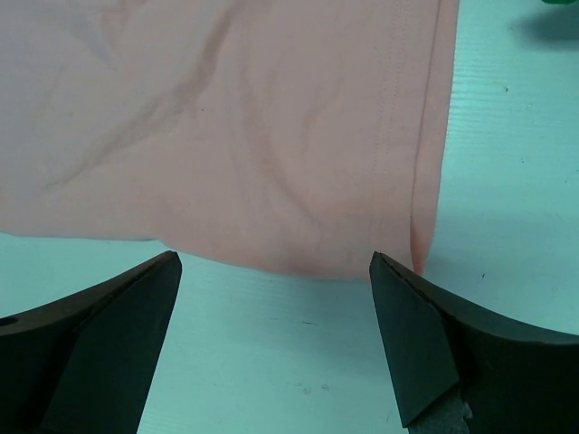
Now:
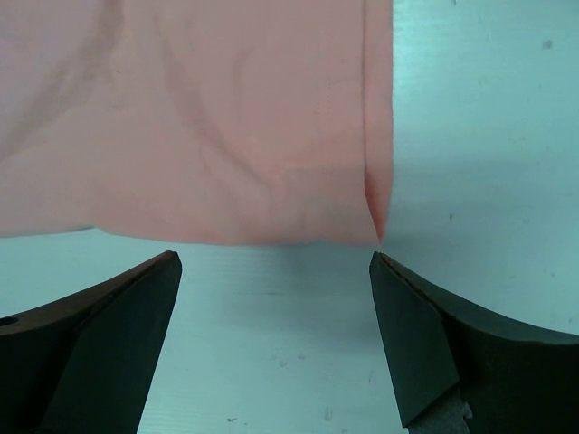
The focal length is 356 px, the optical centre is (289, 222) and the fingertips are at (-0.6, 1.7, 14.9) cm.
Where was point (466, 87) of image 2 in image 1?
[509, 163]
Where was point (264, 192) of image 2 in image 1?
[315, 229]
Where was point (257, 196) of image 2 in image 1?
[308, 232]
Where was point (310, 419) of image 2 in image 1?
out of view
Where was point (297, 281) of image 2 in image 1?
[332, 315]
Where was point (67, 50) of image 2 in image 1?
[163, 87]
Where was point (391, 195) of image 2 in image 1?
[430, 247]
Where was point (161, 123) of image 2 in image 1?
[232, 158]
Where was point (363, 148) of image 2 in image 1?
[410, 203]
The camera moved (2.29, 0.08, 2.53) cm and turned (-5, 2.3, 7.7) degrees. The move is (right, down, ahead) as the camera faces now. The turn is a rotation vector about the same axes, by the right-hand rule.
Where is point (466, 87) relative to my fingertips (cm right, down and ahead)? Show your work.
In image 1: (509, 163)
Lens distortion: small
With the camera's turn undone = (509, 163) rotated by (5, -2.3, -7.7) degrees = (482, 104)
Shift in y = 104 - 87 = 17 px
Pixels from centre = 104 - 222 = -118 px
Depth = (focal length × move down - pixels from centre × move ahead) / shift = (356 × 0.08 - (-118) × 2.53) / 17 = (28.48 - (-298.54)) / 17 = 327.02 / 17 = 19.2 cm
Right of the camera = (x - centre x) × depth / focal length = (466 - 289) × 19.2 / 356 = 9.5 cm
Down from the camera = (y - centre y) × depth / focal length = (87 - 222) × 19.2 / 356 = -7.3 cm
From the fingertips = (right, down, depth) - fingertips = (9.5, -7.3, 19.2) - (-0.6, 1.7, 14.9) = (10.1, -9.0, 4.3) cm
Between the fingers? no
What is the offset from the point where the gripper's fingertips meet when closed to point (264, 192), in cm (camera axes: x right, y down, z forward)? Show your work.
In image 1: (315, 229)
Lens distortion: small
With the camera's turn undone = (315, 229) rotated by (5, -2.3, -7.7) degrees = (299, 195)
Shift in x = 299 - 264 = 35 px
Pixels from centre = 299 - 289 = 10 px
Depth = (focal length × move right - pixels from centre × move ahead) / shift = (356 × 2.29 - 10 × 2.53) / 35 = (815.24 - 25.3) / 35 = 789.94 / 35 = 22.6 cm
Right of the camera = (x - centre x) × depth / focal length = (264 - 289) × 22.6 / 356 = -1.6 cm
Down from the camera = (y - centre y) × depth / focal length = (192 - 222) × 22.6 / 356 = -1.9 cm
From the fingertips = (right, down, depth) - fingertips = (-1.6, -1.9, 22.6) - (-0.6, 1.7, 14.9) = (-1.0, -3.6, 7.7) cm
Between the fingers? no
